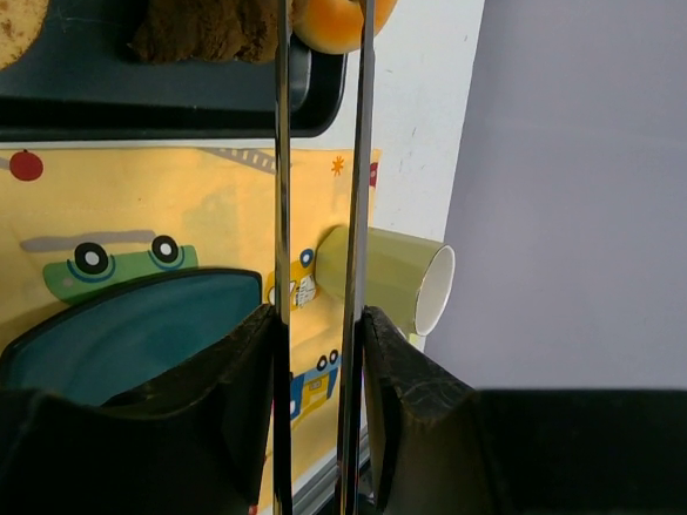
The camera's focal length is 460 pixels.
What is the distance between the camera and the point at <315, 195>? In cm, please. 40.1 cm.
Would you say the point at <174, 359> or the point at <500, 489> is farther from the camera? That would be the point at <174, 359>.
The point at <230, 365> or the point at <673, 264>: which one is nearer the camera? Closer: the point at <230, 365>
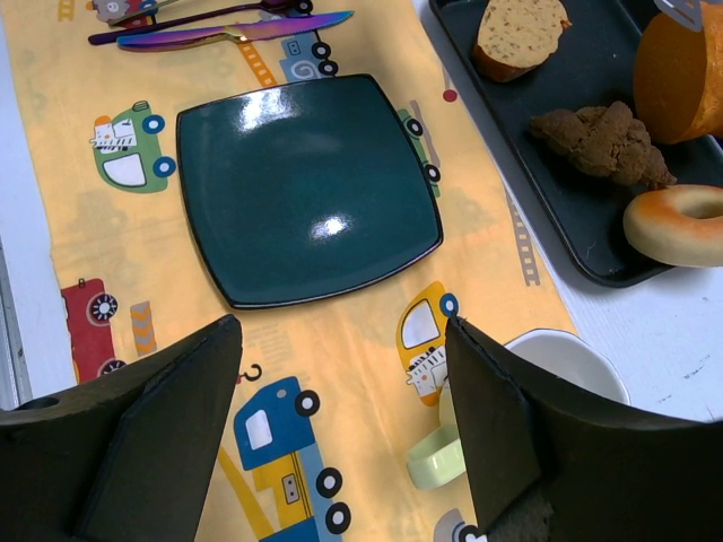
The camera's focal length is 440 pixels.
What is the distance between the camera and the point at <558, 302>? In cm, please. 35.9 cm.
Would you say the point at <365, 483> or the point at <541, 477> is farther from the camera? That would be the point at <365, 483>.
The point at <153, 489> or the point at <668, 96>: which one is nearer the camera? Closer: the point at <153, 489>
